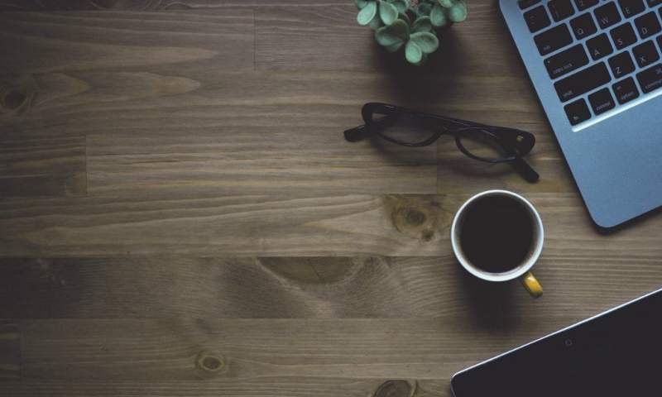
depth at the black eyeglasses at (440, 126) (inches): 29.4
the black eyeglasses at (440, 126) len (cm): 12.9
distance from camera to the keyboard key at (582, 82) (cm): 72.8
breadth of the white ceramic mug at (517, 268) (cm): 6.5
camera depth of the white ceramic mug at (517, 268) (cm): 72.9
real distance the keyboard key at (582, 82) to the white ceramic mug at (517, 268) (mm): 145
